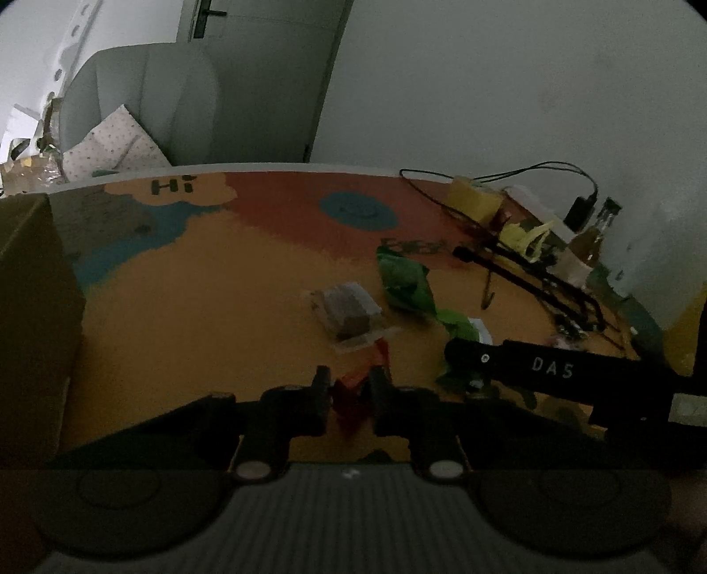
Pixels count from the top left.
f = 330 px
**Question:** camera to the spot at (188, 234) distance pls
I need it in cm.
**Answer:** 26.3

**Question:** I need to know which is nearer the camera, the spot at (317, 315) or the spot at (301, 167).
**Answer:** spot at (317, 315)

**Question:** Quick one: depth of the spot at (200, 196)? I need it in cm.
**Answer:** 31.4

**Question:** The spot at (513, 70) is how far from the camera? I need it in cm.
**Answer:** 65.7

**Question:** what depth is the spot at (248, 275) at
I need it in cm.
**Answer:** 24.6

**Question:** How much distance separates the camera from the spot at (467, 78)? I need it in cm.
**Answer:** 80.4

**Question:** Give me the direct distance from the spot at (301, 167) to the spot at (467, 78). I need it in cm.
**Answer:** 75.2

